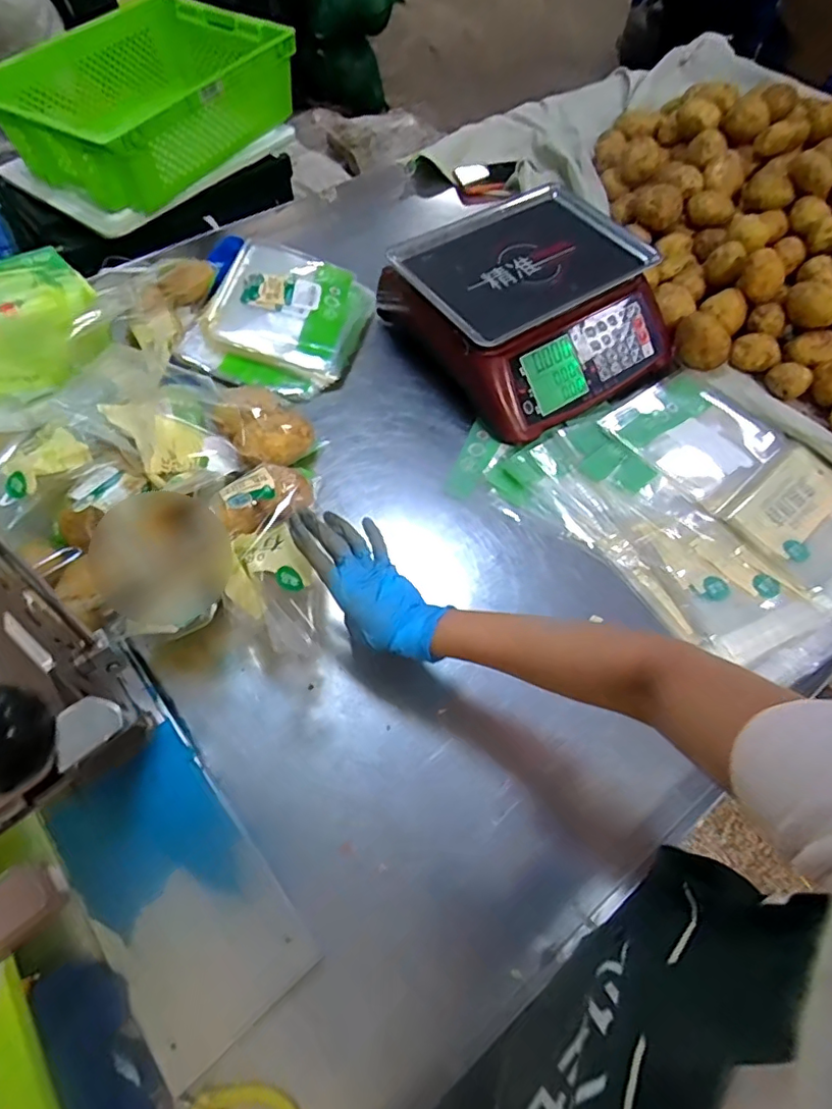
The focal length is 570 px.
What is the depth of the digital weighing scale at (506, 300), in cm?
78.4
